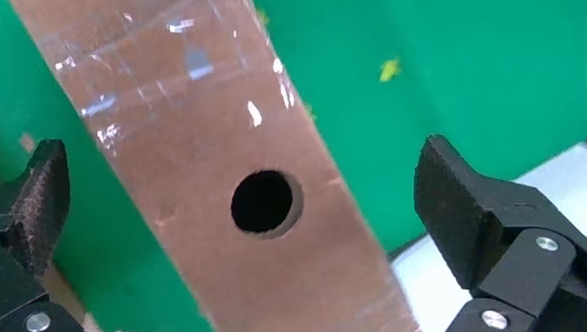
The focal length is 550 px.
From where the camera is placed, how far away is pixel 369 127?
410mm

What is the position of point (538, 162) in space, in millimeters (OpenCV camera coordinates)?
(189, -4, 463)

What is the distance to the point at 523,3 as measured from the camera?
41.3 cm

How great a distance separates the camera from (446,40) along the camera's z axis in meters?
0.403

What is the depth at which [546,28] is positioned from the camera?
1.392 ft

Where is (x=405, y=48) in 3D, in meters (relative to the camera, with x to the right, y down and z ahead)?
(0.077, -0.084, 0.397)

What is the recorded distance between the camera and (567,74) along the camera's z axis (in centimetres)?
44.3

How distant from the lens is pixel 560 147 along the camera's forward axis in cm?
46.4

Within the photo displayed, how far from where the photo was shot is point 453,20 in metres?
0.401

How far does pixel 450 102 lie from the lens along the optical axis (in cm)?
41.8

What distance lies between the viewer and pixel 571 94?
44.9 centimetres
